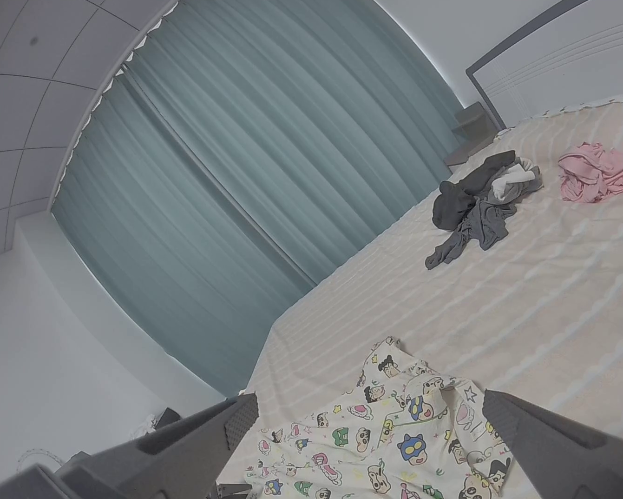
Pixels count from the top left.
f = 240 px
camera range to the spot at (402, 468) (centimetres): 24
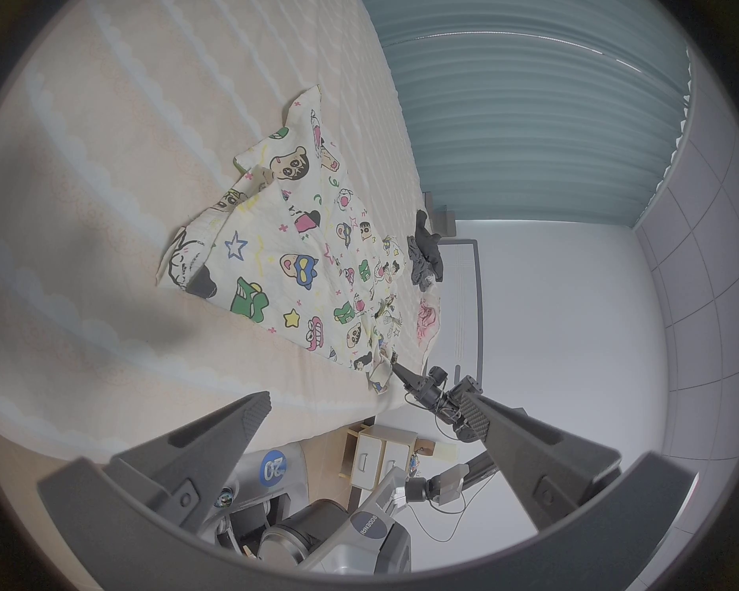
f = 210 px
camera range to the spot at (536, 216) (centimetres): 167
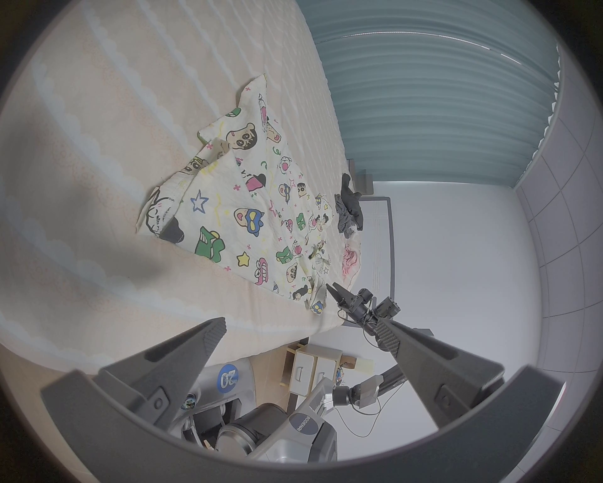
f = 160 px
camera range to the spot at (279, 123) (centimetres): 30
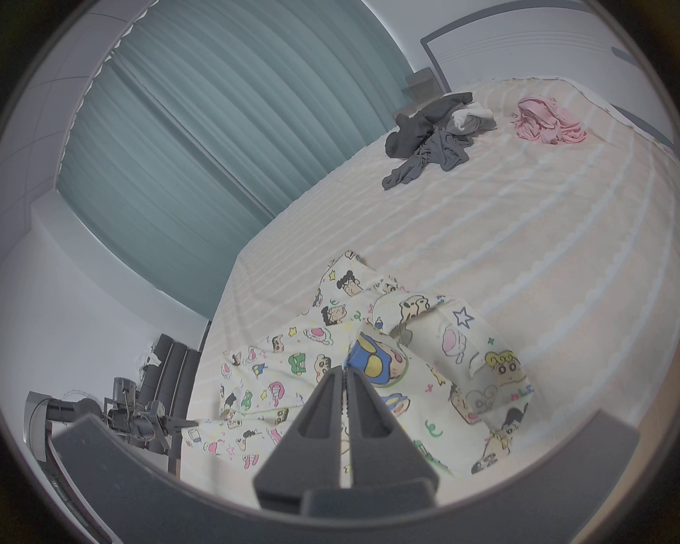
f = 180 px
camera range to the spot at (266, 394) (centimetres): 31
